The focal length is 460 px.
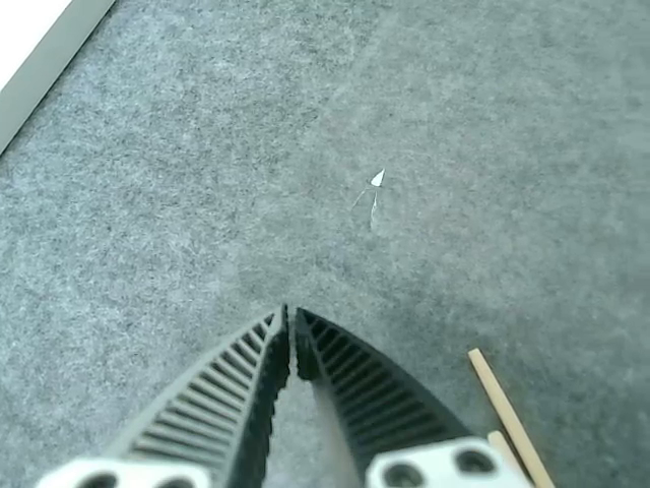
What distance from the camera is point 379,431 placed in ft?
0.275

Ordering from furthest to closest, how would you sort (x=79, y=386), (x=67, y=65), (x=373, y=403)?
(x=67, y=65) > (x=79, y=386) > (x=373, y=403)

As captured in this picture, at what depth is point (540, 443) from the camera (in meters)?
0.159

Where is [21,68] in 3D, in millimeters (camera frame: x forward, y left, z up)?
(214, 140, 82)

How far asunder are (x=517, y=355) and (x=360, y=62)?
14.5cm

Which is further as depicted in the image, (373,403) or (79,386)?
(79,386)

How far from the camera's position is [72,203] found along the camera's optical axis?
0.209 metres

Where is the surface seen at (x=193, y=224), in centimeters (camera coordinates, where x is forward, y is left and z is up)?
(20.0, 5.6, 0.9)

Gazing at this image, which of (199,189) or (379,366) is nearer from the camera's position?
(379,366)

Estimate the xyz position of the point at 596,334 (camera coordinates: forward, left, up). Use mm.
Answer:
(168, -100, -33)

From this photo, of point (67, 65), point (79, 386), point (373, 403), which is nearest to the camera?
point (373, 403)

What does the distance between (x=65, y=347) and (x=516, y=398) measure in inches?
6.94

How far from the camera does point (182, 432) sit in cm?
8.4

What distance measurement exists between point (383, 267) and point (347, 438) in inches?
4.20

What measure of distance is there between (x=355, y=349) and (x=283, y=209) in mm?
98

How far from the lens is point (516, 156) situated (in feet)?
0.633

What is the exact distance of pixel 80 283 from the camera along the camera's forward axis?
7.74 inches

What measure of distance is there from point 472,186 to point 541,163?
3.0 centimetres

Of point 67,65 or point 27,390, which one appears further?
point 67,65

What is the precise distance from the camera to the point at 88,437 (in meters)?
0.176

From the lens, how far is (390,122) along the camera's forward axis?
0.205 meters

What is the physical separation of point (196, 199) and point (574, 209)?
15.7 centimetres

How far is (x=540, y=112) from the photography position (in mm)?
198
